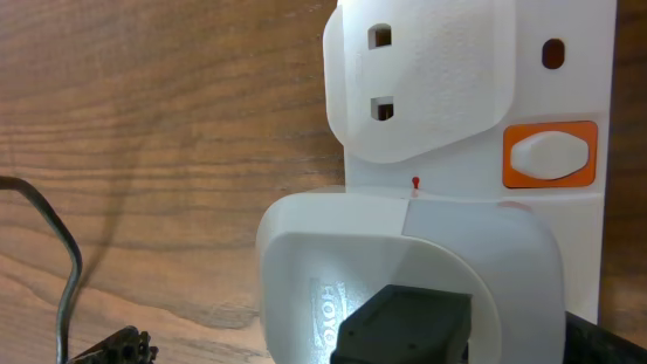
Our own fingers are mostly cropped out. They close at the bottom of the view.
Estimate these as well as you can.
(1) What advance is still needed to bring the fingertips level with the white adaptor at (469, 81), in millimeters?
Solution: 22
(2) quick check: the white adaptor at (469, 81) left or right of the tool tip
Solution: right
